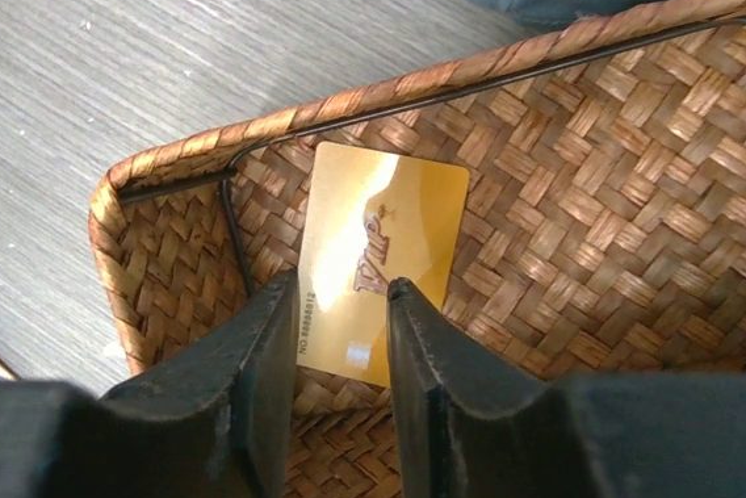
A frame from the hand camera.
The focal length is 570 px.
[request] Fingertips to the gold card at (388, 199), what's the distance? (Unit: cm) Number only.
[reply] 6.0
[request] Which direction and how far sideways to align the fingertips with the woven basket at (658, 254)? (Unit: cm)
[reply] 10.4 to the right
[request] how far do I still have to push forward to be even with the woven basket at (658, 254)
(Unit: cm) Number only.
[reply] 2.8
